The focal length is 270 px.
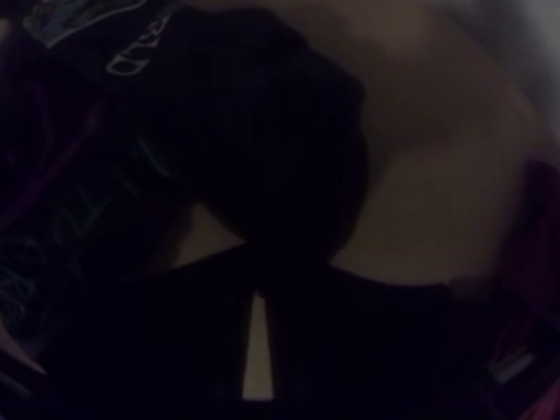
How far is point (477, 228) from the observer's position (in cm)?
17.2

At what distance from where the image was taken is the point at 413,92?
18.1 centimetres

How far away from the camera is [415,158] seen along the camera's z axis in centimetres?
17.6

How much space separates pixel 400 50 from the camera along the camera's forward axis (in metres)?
0.184

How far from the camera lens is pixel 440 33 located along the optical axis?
0.186 meters

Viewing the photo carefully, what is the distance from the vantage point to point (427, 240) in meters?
0.172

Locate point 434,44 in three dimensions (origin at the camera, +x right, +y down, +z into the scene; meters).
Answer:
(0.150, -0.148, 0.184)

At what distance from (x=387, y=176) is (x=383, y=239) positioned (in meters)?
0.043

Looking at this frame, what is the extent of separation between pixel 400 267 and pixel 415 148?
8.7 cm

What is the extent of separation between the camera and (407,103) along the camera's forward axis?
0.590 ft

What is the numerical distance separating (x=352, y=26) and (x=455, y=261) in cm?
21.2

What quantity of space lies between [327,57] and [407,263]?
16.5 cm

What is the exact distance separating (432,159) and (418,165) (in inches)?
0.61

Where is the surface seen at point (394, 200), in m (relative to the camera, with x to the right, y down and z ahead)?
(0.080, -0.005, 0.175)

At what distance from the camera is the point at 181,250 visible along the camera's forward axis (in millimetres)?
145

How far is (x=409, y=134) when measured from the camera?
178 millimetres

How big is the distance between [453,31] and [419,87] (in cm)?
10.7

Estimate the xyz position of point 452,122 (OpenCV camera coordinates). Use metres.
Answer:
(0.144, -0.067, 0.179)
